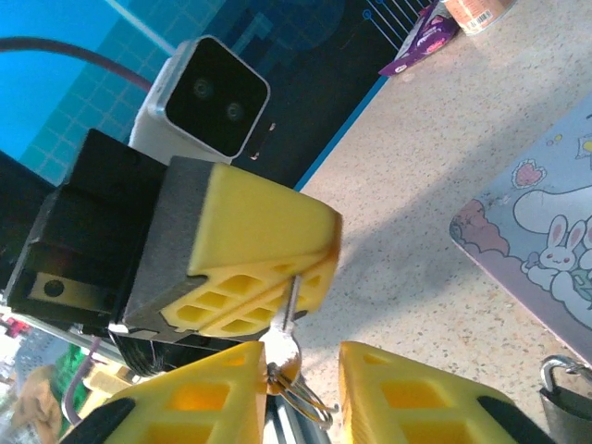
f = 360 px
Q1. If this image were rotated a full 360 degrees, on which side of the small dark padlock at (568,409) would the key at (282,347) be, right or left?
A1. Left

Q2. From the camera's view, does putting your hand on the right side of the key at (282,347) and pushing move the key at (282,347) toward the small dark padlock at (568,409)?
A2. No

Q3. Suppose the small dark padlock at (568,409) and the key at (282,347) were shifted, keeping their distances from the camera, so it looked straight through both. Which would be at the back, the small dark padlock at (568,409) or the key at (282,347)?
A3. The small dark padlock

